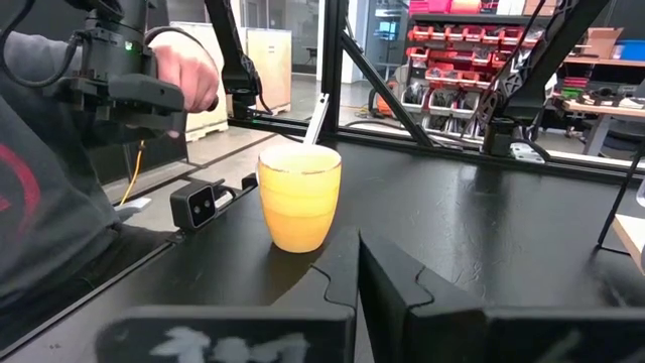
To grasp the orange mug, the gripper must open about 8 cm.
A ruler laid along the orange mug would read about 12 cm.
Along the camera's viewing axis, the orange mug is 31 cm out.
